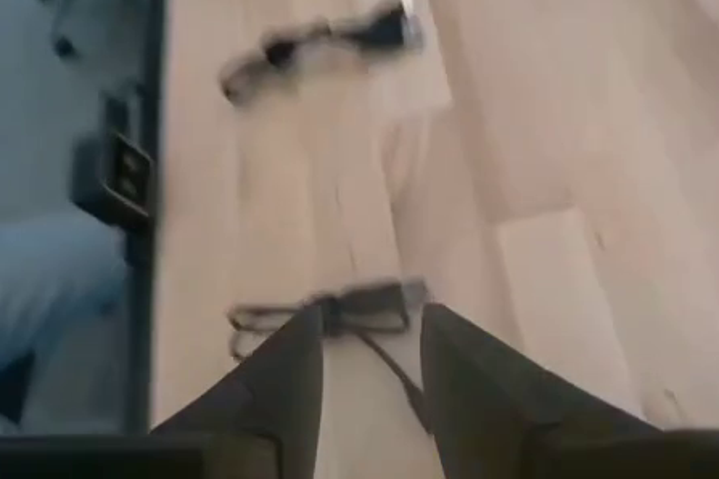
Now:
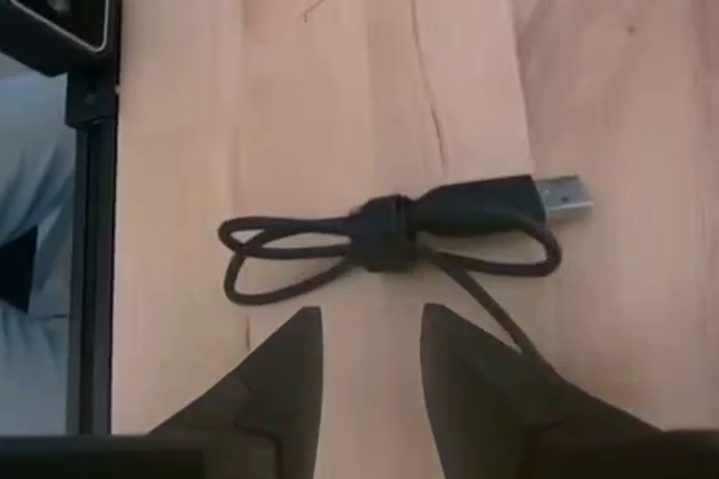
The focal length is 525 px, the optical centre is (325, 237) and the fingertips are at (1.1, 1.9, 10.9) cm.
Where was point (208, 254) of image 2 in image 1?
[215, 331]
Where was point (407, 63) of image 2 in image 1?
[333, 217]
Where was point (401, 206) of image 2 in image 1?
[330, 296]
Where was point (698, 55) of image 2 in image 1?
[479, 214]
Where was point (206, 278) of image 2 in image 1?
[214, 344]
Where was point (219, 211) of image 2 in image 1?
[225, 303]
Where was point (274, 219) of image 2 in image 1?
[259, 305]
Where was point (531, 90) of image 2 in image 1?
[399, 233]
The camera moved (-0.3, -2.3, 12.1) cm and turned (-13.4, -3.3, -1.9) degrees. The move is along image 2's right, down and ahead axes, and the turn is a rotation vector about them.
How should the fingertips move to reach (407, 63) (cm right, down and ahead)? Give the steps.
Match in image 1: (333, 217)
Lens distortion: small
With the camera's turn undone = (333, 217) rotated by (13.4, 3.3, 1.9) degrees = (367, 91)
Shift in x = 367 − 407 = -40 px
Pixels from centre = 367 − 325 = 42 px
Depth = (focal length × move right − pixels from centre × move ahead) ÷ shift = (525 × (-0.3) − 42 × 12.1) ÷ (-40) = (-157.5 − 508.2) ÷ (-40) = -665.7 ÷ (-40) = 16.6 cm
Right of the camera = (x − centre x) × depth ÷ focal length = (407 − 325) × 16.6 ÷ 525 = 2.6 cm
Down from the camera = (y − centre y) × depth ÷ focal length = (63 − 237) × 16.6 ÷ 525 = -5.5 cm
From the fingertips = (right, down, depth) − fingertips = (2.6, -5.5, 16.6) − (1.1, 1.9, 10.9) = (1.5, -7.4, 5.7) cm
Between the fingers? no
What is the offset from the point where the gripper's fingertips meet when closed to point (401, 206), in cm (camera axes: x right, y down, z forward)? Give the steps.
Match in image 1: (330, 296)
Lens distortion: small
With the camera's turn undone = (330, 296) rotated by (13.4, 3.3, 1.9) degrees = (361, 173)
Shift in x = 361 − 401 = -40 px
Pixels from centre = 361 − 325 = 36 px
Depth = (focal length × move right − pixels from centre × move ahead) ÷ shift = (525 × (-0.3) − 36 × 12.1) ÷ (-40) = (-157.5 − 435.6) ÷ (-40) = -593.1 ÷ (-40) = 14.8 cm
Right of the camera = (x − centre x) × depth ÷ focal length = (401 − 325) × 14.8 ÷ 525 = 2.1 cm
Down from the camera = (y − centre y) × depth ÷ focal length = (206 − 237) × 14.8 ÷ 525 = -0.9 cm
From the fingertips = (right, down, depth) − fingertips = (2.1, -0.9, 14.8) − (1.1, 1.9, 10.9) = (1.0, -2.8, 3.9) cm
Between the fingers? no
